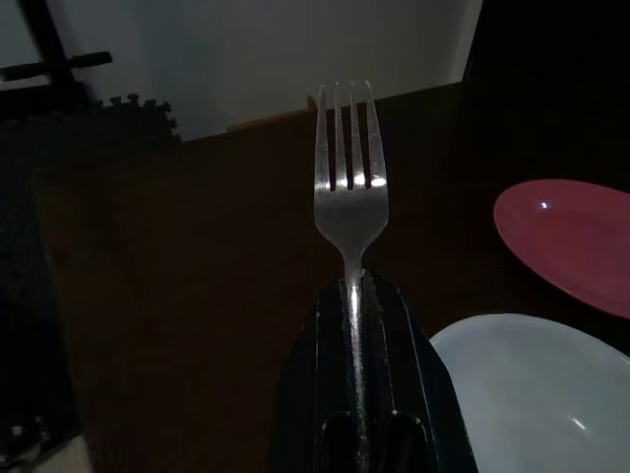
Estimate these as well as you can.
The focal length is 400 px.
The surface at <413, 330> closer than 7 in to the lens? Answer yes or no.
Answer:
Yes
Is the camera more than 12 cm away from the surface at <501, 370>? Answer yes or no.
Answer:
Yes
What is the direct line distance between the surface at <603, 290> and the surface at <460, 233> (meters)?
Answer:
0.119 m
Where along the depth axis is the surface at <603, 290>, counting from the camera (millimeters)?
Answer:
325 mm
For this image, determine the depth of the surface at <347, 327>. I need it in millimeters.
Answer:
84 mm
